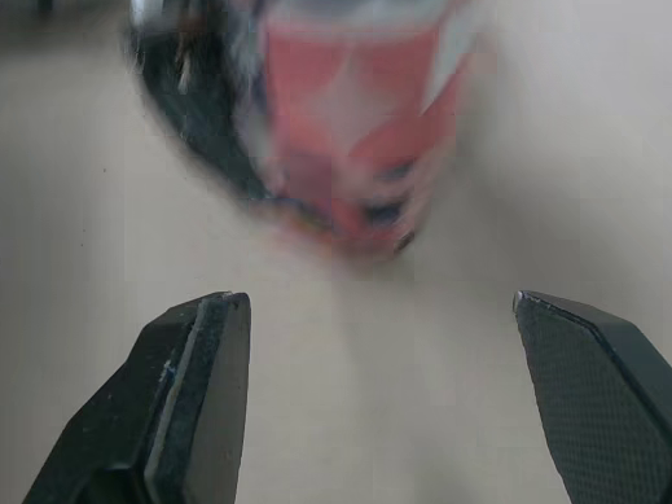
[request] Has the surface at (558, 314) got more than 6.8 in of space between it and the camera? (Y/N)
[reply] N
[request] Has the surface at (474, 172) got more than 3 in of space between it and the camera? (Y/N)
[reply] Y
[request] Has the surface at (194, 154) got more than 10 in of space between it and the camera? (Y/N)
[reply] N
